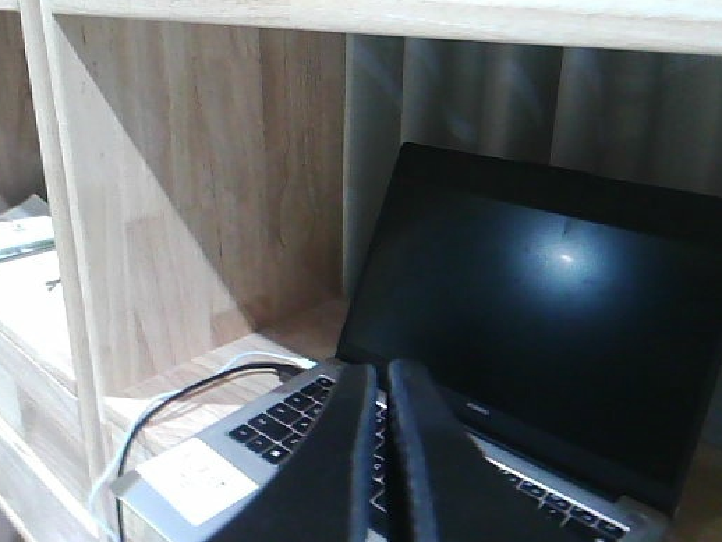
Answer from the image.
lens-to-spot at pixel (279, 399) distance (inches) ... 23.1
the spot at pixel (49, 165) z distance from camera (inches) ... 20.9
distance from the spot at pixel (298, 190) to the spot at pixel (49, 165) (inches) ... 10.2
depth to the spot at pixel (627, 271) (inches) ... 19.4
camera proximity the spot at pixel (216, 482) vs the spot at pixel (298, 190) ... spot at pixel (216, 482)
